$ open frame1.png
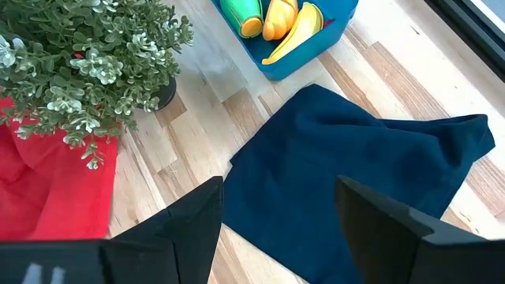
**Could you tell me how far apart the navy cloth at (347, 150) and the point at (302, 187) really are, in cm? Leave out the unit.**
6.5

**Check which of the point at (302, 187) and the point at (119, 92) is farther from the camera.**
point at (302, 187)

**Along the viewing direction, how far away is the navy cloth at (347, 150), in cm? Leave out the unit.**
27.6

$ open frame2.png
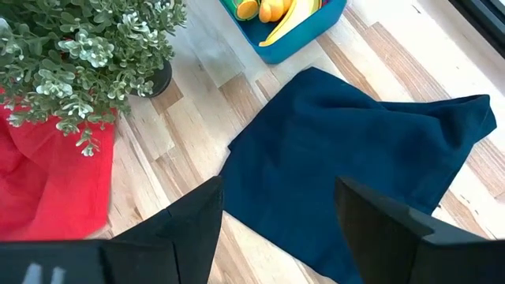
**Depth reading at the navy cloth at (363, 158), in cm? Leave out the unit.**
27.7

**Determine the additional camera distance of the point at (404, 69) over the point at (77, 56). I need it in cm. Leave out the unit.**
10.7

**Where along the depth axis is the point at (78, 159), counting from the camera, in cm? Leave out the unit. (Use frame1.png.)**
33.0

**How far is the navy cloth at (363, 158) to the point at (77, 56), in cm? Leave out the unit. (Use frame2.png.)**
27.3

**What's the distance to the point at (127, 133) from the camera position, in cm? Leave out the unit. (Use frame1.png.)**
35.9

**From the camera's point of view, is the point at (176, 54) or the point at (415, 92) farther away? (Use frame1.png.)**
point at (176, 54)

